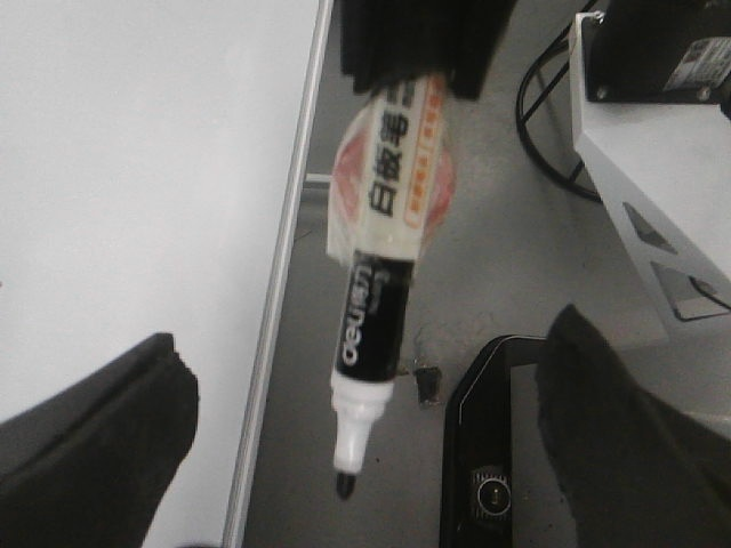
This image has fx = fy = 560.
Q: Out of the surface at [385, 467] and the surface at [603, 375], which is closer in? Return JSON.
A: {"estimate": "surface at [603, 375]"}
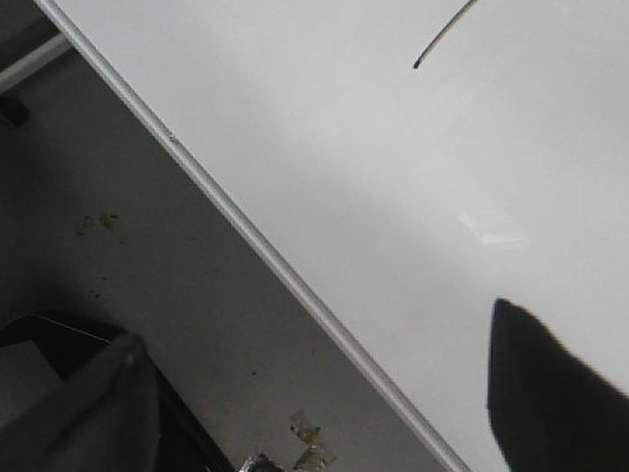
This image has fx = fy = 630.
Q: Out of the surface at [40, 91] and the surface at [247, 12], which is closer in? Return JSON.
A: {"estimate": "surface at [247, 12]"}
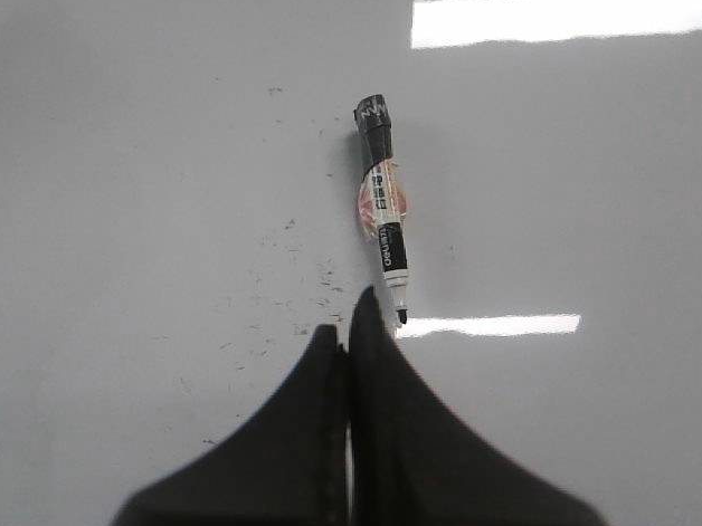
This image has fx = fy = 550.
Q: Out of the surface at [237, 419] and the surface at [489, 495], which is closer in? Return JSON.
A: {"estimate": "surface at [489, 495]"}
